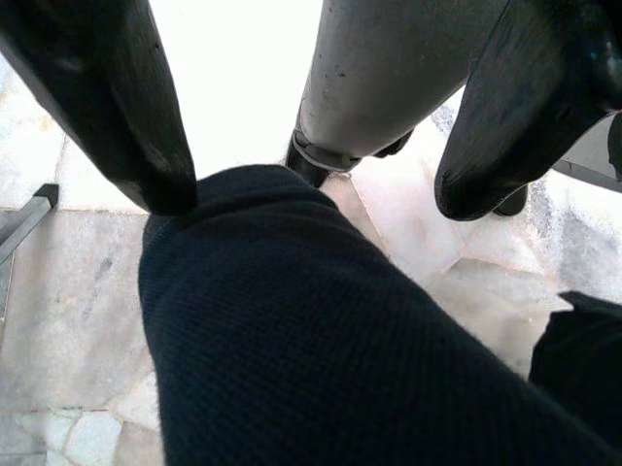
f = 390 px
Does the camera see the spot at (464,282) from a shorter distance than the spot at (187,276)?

No

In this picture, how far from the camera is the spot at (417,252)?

It's about 0.595 meters away.

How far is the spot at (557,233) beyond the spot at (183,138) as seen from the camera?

It's 0.526 meters deeper.

